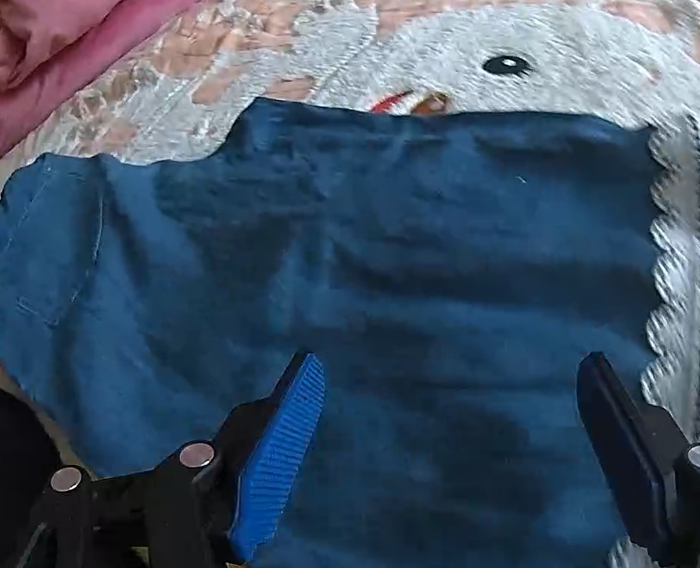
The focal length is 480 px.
distance camera to the spot at pixel (300, 536) (millimetres):
163
distance camera to the spot at pixel (424, 559) (millimetres):
141
lens-to-spot at pixel (199, 267) distance (millimetres):
238
measured depth of the spot at pixel (278, 152) (millimetres):
260
the spot at pixel (533, 251) camera distance (millimetres):
172
